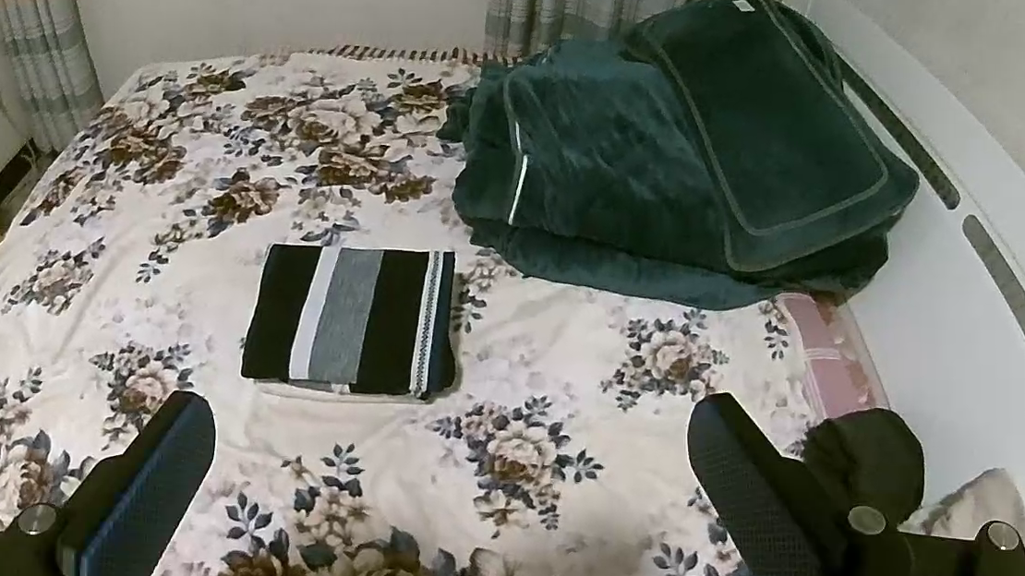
Tapping the teal towel-like cloth at (697, 162) on its right edge sends it which way, away from the centre or toward the centre of the image?
(A) away from the centre
(B) toward the centre
=> B
Which direction, left or right, would a camera pan that heads away from the striped garment at (343, 320)?
(A) right
(B) left
=> A
